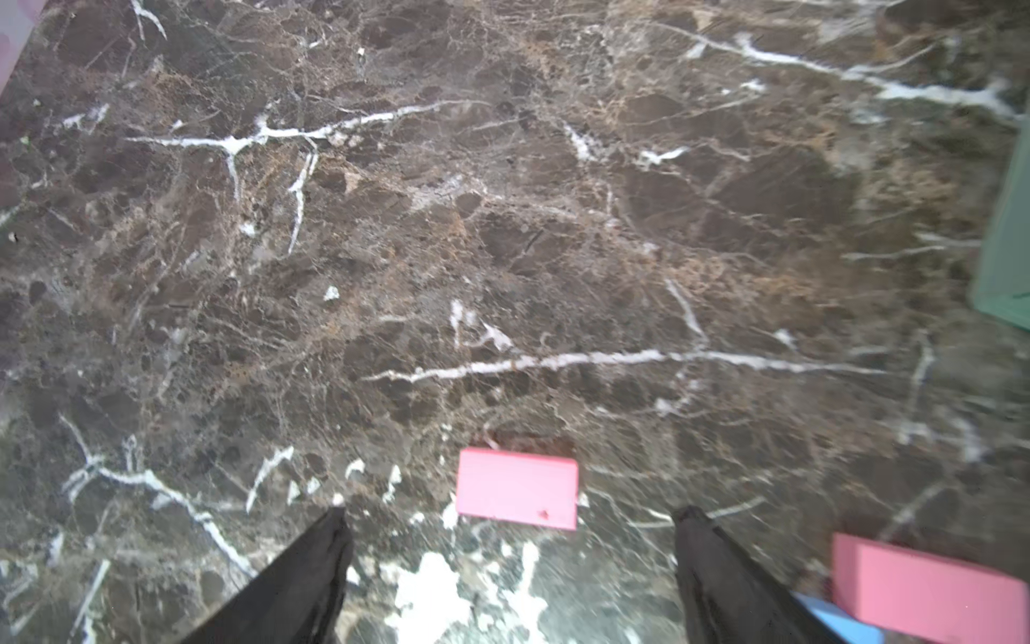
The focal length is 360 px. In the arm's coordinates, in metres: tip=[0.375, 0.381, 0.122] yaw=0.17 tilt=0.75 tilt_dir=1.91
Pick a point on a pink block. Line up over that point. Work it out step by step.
Pink block: pixel (517, 497)
Where the gripper would land: (539, 484)
Offset right in the picture ≈ -0.011 m
Offset up in the picture ≈ -0.005 m
Picture right, in the arm's axes = (cos(yaw), sin(yaw)) = (cos(0.17), sin(0.17)) = (0.986, 0.169)
Picture up, in the arm's axes = (-sin(yaw), cos(yaw)) = (-0.169, 0.986)
Move = offset right × picture right + offset up × picture up = -0.011 × (0.986, 0.169) + (-0.005) × (-0.169, 0.986) = (-0.010, -0.007) m
Target = tip + move = (0.375, 0.381) + (-0.010, -0.007) = (0.365, 0.374) m
Length of the move = √((-0.010)² + (-0.007)²) = 0.012 m
Already lined up (within 0.02 m)? 0.012 < 0.02, so yes
